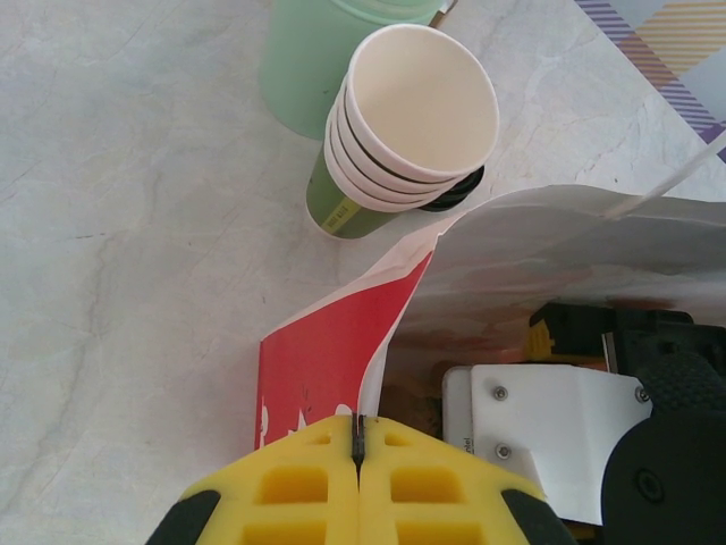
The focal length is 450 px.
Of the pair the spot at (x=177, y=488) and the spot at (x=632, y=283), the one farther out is the spot at (x=177, y=488).
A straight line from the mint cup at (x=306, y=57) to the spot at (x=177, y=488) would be 29.9 centimeters long.
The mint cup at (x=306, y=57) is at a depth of 29.9 centimeters.
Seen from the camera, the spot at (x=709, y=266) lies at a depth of 16.8 centimeters.
